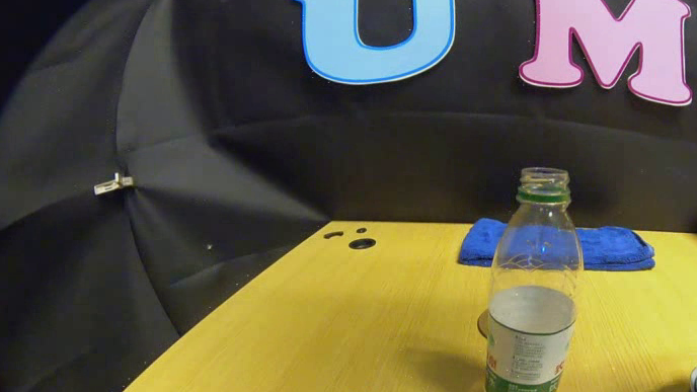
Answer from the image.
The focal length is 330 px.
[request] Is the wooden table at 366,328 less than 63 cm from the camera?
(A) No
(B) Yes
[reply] B
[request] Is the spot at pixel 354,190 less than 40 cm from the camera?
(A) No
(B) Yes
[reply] A
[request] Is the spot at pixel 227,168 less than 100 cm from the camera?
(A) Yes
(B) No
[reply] A
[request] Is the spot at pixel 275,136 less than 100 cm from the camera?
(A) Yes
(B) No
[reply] A
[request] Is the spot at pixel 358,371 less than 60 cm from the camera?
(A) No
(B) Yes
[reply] B
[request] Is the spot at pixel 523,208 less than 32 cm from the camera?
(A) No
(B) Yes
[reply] B
